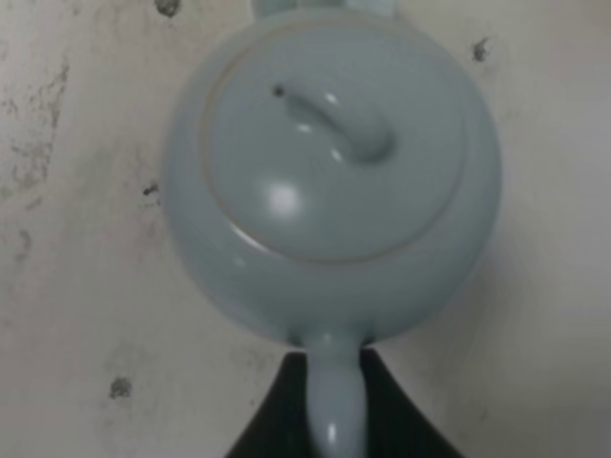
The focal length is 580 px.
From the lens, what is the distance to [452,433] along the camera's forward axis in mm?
280

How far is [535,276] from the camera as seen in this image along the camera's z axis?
286 millimetres

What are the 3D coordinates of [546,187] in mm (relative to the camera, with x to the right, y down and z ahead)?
(116, -21, 284)

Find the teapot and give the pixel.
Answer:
(334, 172)

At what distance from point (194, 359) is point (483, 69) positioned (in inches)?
7.48

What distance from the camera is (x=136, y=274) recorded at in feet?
0.839

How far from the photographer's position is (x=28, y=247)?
24.9cm

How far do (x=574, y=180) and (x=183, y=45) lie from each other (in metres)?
0.195

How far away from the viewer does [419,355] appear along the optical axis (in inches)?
10.88

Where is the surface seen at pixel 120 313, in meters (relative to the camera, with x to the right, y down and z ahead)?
(-0.082, 0.036, 0.255)

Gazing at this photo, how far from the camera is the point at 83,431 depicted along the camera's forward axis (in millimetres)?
88

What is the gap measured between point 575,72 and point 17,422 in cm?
30.1

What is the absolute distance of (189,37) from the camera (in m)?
0.257

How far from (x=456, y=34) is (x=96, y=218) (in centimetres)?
18.4

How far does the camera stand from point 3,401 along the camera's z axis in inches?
9.85
